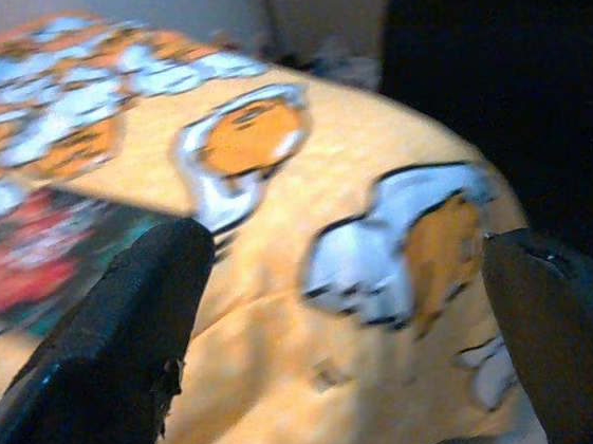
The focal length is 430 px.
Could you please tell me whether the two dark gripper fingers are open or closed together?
The two gripper fingers are open, with a wide gap between them.
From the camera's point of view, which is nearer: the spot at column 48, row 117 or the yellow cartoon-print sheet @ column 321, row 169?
The yellow cartoon-print sheet @ column 321, row 169.
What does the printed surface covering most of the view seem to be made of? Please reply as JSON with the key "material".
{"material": "fabric"}
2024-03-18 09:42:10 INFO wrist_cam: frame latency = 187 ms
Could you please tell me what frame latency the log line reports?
The log line reports a frame latency of 187 ms.
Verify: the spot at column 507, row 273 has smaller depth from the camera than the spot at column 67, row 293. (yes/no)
Yes.
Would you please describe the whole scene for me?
A slightly blurry close view shows a yellow surface printed with orange and pale blue-white cartoon shapes outlined in black. Dark gripper fingers reach in from the left and right edges, and a flat item with red, white and dark green patches lies at the left. The background at the upper right is very dark.
